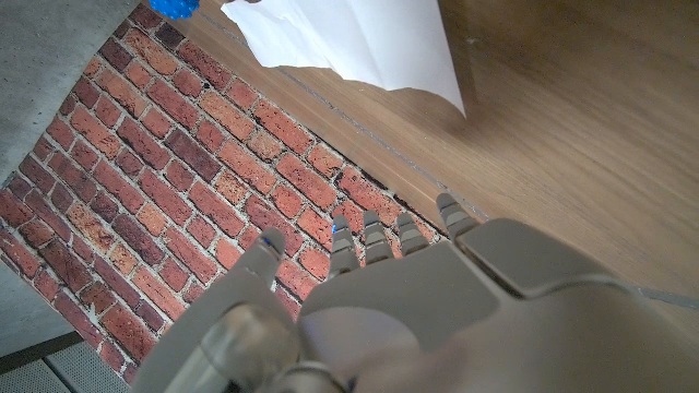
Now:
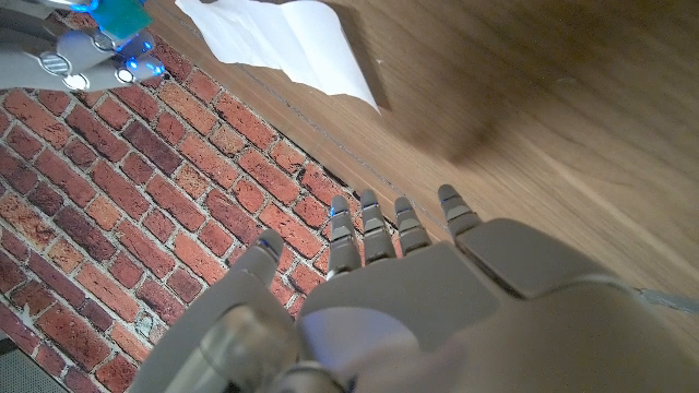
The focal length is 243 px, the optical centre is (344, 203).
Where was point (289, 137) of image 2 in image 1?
[327, 140]
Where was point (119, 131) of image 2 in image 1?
[162, 140]
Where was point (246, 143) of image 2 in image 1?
[283, 148]
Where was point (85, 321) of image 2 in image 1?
[140, 321]
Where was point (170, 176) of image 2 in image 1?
[210, 182]
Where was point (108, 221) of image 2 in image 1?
[156, 227]
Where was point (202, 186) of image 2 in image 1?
[241, 191]
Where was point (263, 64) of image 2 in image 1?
[309, 64]
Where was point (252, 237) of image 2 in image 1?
[290, 242]
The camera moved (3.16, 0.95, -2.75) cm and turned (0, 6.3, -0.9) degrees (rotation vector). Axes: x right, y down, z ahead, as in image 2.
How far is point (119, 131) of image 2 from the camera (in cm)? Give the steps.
Match in image 1: (162, 140)
Lens distortion: small
With the camera's turn undone = (162, 140) rotated by (0, -6.3, 0.9) degrees = (118, 131)
Parallax in x = 118 − 119 = -1 px, too small to triangulate
Depth ≈ 65.9 cm
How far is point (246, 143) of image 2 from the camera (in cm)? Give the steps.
Match in image 1: (283, 148)
Lens distortion: small
With the camera's turn undone = (283, 148) rotated by (0, -6.3, 0.9) degrees = (255, 145)
Parallax in x = 255 − 246 = 9 px, too small to triangulate
Depth ≈ 65.8 cm
